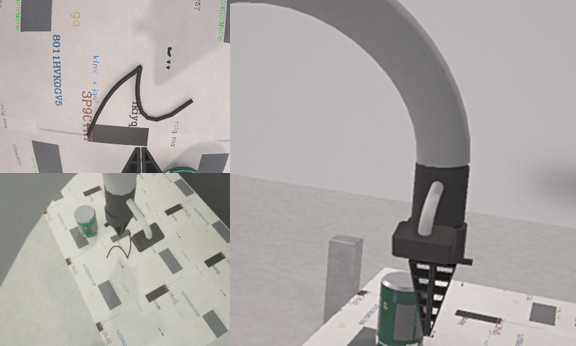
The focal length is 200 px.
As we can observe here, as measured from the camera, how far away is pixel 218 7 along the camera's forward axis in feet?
0.651

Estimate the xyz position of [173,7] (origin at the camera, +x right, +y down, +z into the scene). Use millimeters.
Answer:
(65, -90, 206)

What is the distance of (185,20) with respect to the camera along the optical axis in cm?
20.9

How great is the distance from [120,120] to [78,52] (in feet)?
0.330

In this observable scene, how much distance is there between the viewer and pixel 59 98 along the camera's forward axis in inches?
10.12

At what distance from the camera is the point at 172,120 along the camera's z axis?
0.814 ft

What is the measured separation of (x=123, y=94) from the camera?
244mm

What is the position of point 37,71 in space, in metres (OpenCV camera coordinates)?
(-0.103, -0.019, 0.250)

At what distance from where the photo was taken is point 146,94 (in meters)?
0.241

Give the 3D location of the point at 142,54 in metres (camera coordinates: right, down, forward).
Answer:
(0.032, -0.037, 0.227)

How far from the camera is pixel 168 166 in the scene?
0.889 ft

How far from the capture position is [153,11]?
8.30 inches

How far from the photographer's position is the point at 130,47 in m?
0.226
